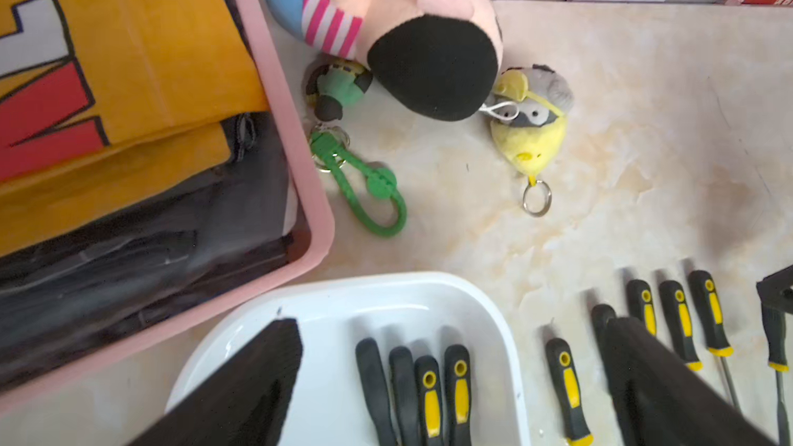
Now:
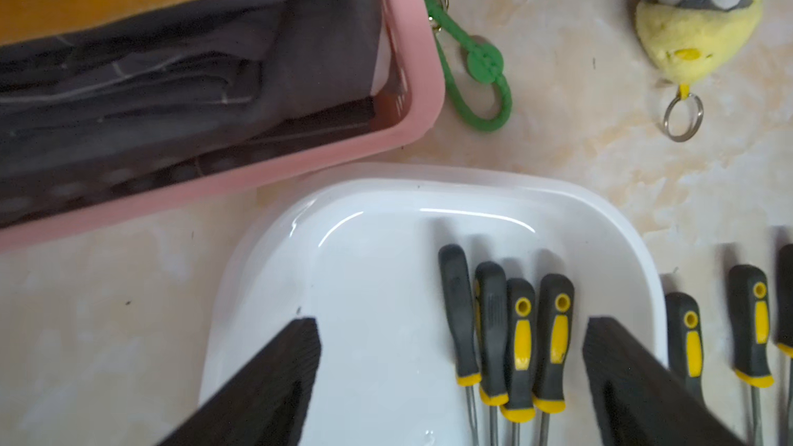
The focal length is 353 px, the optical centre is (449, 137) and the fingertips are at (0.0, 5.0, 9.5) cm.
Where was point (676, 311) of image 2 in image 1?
[553, 354]
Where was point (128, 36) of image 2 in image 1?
[88, 227]
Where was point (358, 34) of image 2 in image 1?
[270, 193]
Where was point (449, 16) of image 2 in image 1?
[350, 151]
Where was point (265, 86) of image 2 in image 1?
[199, 245]
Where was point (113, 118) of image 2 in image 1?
[72, 293]
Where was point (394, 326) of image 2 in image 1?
[321, 424]
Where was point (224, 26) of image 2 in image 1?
[167, 209]
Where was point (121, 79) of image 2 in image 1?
[84, 262]
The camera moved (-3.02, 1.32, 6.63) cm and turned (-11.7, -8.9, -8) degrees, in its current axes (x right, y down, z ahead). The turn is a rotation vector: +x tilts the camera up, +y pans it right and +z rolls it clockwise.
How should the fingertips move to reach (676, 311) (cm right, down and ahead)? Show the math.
Match in image 1: (553, 354)
Lens distortion: small
Without the rotation = (553, 354) rotated by (11.7, 8.9, 8) degrees = (576, 288)
Disparity in x = 576 − 676 = -100 px
Pixels from centre = 576 − 449 = 127 px
Depth = (focal length × move right − pixels from centre × move ahead) / disparity = (353 × (-3.02) − 127 × 6.63) / (-100) = (-1066.06 − 842.01) / (-100) = -1908.07 / (-100) = 19.1 cm
Right of the camera ≈ 12.3 cm
Down from the camera ≈ 8.8 cm
From the fingertips = (right, down, depth) − fingertips = (12.3, 8.8, 19.1) − (0.0, 5.0, 9.5) = (12.3, 3.8, 9.6) cm
Is that point where the fingertips would close? no
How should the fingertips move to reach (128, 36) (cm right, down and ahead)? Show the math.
Match in image 1: (88, 227)
Lens distortion: small, but non-square pixels can throw off triangulation
Depth by eye ≈ 11.0 cm
Right of the camera ≈ -10.1 cm
Down from the camera ≈ -3.0 cm
From the fingertips = (right, down, depth) − fingertips = (-10.1, -3.0, 11.0) − (0.0, 5.0, 9.5) = (-10.1, -8.0, 1.5) cm
Is that point where the fingertips would close? no
